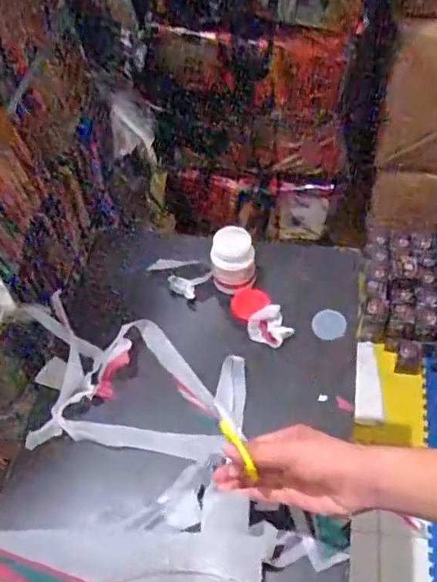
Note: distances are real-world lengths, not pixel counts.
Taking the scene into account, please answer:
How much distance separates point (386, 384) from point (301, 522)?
1.00 metres

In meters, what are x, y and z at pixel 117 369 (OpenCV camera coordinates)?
(-0.127, 0.099, 0.736)

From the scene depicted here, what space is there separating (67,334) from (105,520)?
26.1 cm

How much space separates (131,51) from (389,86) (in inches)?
22.24

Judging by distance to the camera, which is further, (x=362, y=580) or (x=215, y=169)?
(x=215, y=169)

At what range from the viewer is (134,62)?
130.4cm

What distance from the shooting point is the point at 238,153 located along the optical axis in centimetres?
139.4

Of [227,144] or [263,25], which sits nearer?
[263,25]

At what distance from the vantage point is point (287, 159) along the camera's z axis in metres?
1.37

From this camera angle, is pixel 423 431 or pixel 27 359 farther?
pixel 423 431

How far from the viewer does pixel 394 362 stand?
60.87 inches

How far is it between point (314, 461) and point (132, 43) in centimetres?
106.1

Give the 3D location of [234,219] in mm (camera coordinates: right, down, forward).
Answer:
(43, -186, 1534)

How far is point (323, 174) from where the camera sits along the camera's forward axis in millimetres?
1432

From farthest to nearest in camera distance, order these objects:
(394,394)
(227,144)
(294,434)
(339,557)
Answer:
(394,394)
(227,144)
(339,557)
(294,434)

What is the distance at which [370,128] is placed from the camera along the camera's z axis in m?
1.38

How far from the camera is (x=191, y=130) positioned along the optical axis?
4.511 ft

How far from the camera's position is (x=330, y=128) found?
4.403ft

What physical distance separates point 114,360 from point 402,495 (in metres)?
0.40

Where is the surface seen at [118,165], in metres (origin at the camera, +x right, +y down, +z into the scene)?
(-0.225, -0.281, 1.334)

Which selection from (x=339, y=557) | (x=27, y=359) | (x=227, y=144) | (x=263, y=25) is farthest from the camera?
(x=227, y=144)

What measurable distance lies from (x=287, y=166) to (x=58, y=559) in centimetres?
102.9

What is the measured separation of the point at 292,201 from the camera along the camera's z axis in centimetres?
143.2
